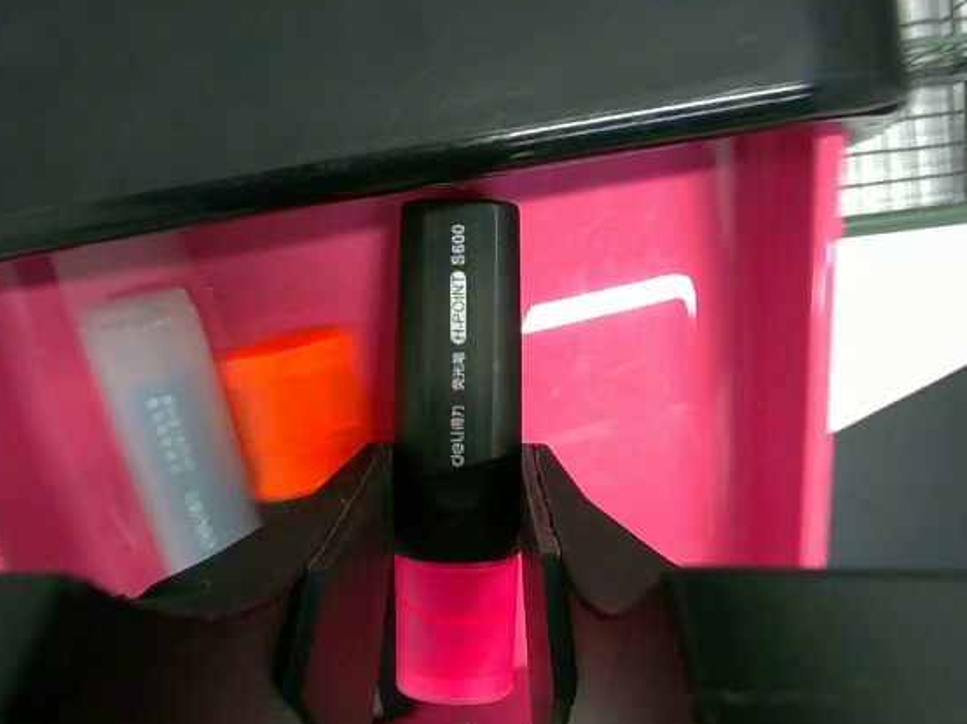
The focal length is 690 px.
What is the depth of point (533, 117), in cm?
9.4
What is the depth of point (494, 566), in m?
0.134
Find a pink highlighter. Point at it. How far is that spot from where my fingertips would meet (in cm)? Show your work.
Where the fingertips would meet: at (456, 457), depth ≈ 14.9 cm
Pink highlighter: at (456, 452), depth ≈ 13.1 cm
Forward = object depth - fingertip depth = 13.1 - 14.9 = -1.8 cm
Right of the fingertips ≈ 0.1 cm
Down from the fingertips ≈ -0.3 cm
Distance = √(forward² + right² + down²) = √((-1.8)² + 0.1² + (-0.3)²) = 1.8 cm
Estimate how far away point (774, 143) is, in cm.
12.7
